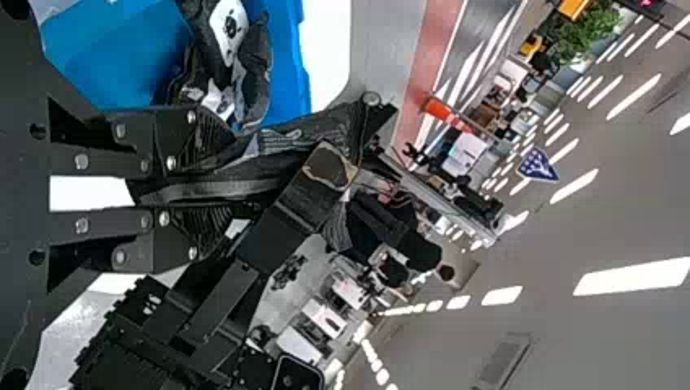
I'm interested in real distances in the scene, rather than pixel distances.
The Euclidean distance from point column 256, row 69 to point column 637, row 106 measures 7.2 m.
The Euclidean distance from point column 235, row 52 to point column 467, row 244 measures 7.6 m.
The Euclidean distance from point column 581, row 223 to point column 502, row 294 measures 1.5 m.
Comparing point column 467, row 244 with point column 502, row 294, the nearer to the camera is point column 502, row 294.
